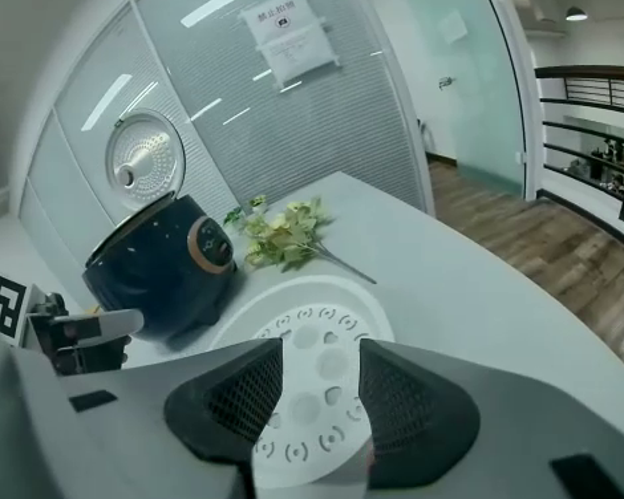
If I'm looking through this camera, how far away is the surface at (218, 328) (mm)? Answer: 323
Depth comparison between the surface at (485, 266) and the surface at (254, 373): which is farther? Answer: surface at (485, 266)
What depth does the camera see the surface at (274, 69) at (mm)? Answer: 773
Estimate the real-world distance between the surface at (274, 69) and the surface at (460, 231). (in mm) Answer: 1534
